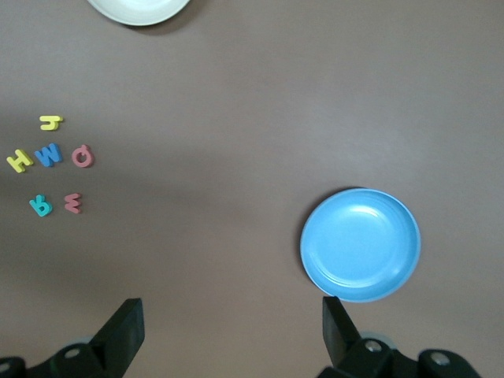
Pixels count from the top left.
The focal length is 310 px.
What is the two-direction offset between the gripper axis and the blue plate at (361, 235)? Right: 19.9 cm, then down: 6.0 cm.
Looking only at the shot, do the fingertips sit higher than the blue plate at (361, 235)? No.
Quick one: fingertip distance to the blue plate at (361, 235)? 40.9 cm.
